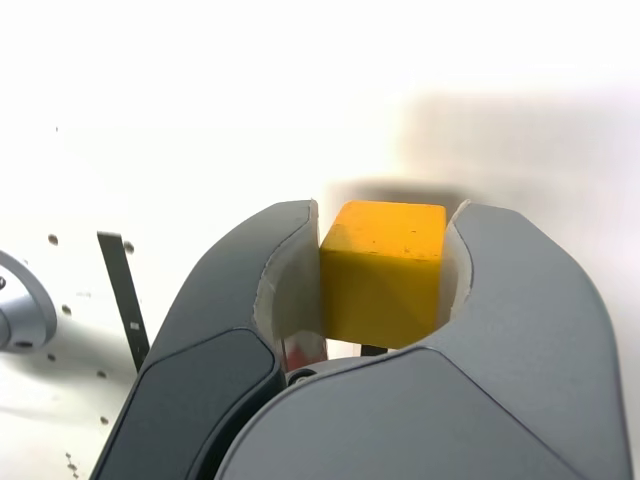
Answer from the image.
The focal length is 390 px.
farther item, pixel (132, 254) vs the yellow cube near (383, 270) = pixel (132, 254)
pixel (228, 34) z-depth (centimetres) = 19.6
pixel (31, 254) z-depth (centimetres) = 29.9
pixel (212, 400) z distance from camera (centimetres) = 6.5
